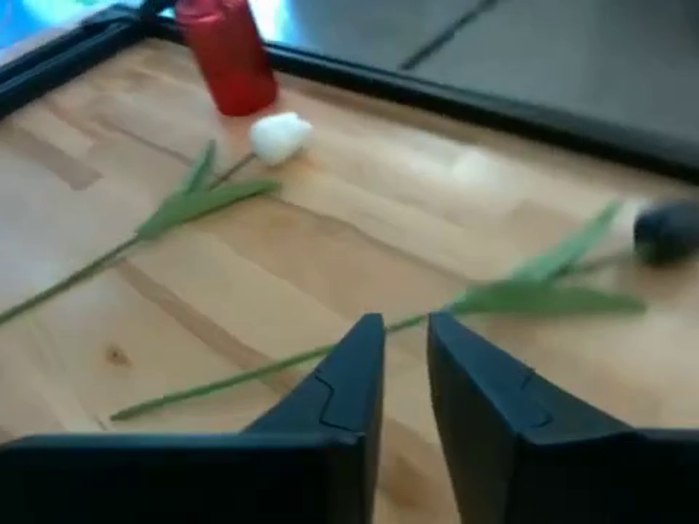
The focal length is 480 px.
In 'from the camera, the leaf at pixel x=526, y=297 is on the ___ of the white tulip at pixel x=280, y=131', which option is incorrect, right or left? Left.
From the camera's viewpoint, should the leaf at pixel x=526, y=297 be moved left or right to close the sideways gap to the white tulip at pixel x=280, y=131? Left.
